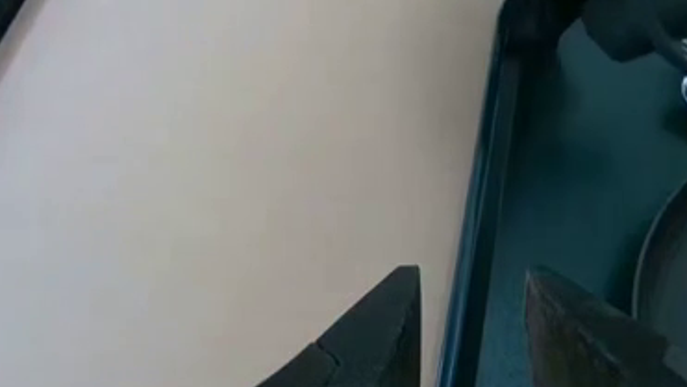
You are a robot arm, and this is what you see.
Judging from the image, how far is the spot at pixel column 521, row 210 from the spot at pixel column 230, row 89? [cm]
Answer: 23.1
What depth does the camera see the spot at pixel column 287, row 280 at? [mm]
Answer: 392
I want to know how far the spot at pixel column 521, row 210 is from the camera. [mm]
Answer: 390
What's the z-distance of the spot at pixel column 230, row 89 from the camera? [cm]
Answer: 46.0
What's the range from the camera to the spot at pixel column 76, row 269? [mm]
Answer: 407
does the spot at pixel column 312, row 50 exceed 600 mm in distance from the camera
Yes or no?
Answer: no
